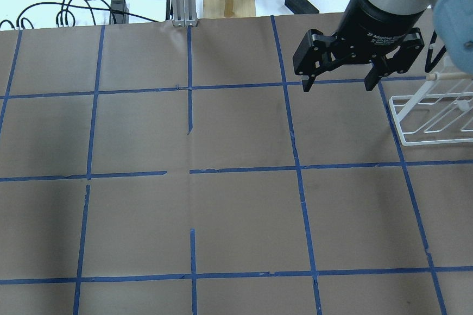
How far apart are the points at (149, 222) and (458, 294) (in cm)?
63.3
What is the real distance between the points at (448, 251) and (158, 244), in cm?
59.9
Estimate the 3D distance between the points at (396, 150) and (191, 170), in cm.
47.6
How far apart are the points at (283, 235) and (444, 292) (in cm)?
32.2
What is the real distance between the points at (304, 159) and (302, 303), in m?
0.32
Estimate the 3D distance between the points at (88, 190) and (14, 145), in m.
0.24
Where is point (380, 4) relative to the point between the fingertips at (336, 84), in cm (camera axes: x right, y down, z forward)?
-2.8, -3.8, -17.7
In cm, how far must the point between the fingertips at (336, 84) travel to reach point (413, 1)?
19.5
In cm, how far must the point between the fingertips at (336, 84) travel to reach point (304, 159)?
33.4
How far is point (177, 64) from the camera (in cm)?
102.0
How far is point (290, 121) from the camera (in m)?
0.93
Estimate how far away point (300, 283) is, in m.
0.77
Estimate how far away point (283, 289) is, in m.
0.77
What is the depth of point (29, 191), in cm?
88.3
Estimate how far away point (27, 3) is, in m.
1.25
